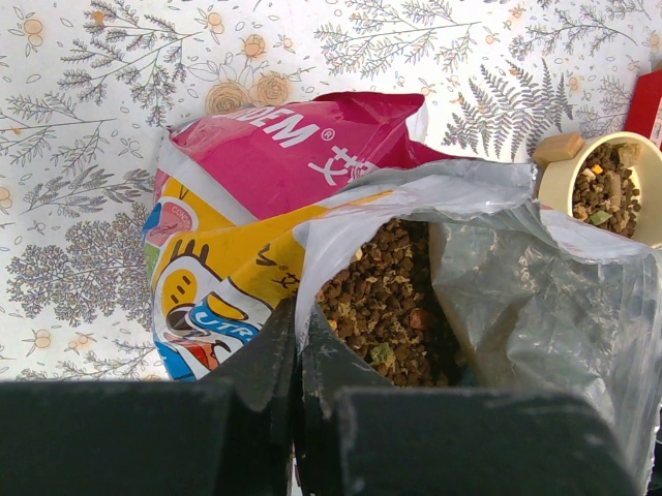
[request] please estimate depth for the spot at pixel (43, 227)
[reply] Approx. 33.8 cm.
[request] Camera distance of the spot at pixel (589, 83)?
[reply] Approx. 48.4 cm.
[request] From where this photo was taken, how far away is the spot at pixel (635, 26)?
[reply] Approx. 49.7 cm.
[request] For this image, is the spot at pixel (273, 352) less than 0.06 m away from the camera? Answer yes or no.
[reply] No.
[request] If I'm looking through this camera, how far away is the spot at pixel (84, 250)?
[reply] Approx. 34.8 cm.
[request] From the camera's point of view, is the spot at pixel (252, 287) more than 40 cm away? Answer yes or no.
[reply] No.
